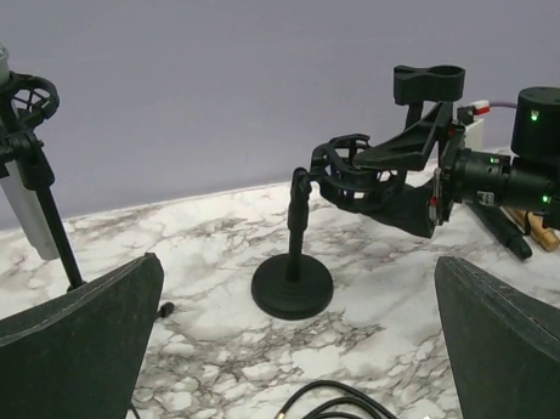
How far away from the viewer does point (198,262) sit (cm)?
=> Approx. 68.0cm.
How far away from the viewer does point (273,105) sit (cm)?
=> Approx. 75.0cm.
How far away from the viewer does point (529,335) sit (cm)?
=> Approx. 8.3cm.
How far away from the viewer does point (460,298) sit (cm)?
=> Approx. 12.2cm.
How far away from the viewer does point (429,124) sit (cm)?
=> Approx. 49.7cm.
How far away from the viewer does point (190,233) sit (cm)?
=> Approx. 72.5cm.
